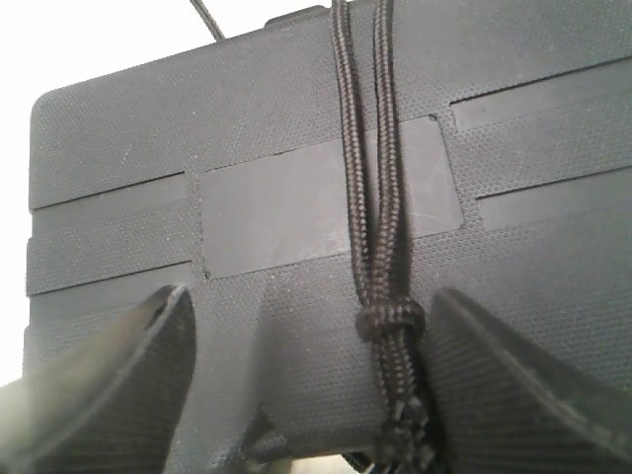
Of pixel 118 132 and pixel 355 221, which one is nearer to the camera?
pixel 355 221

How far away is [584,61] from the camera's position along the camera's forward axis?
6.07 inches

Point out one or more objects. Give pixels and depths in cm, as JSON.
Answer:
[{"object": "case", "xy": [296, 207], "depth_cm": 16.5}, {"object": "knot", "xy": [391, 322], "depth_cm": 13.3}]

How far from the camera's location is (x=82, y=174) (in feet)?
0.632

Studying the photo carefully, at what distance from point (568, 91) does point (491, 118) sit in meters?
0.024

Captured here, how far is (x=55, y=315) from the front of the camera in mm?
180

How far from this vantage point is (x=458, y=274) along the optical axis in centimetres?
14.8

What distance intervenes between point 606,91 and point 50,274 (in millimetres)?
201

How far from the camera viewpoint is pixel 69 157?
197mm

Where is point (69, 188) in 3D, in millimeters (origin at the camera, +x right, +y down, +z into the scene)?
(-96, -11, 193)

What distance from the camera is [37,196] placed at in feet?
0.644

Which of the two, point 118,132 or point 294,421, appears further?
point 118,132

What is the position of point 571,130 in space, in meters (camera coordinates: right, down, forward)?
(0.079, -0.026, 0.150)

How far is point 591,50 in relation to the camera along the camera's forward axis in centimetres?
15.5

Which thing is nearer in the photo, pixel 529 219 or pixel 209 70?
pixel 529 219

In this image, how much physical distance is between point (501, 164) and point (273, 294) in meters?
0.084

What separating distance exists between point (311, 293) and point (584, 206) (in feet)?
0.280

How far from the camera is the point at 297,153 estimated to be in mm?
170
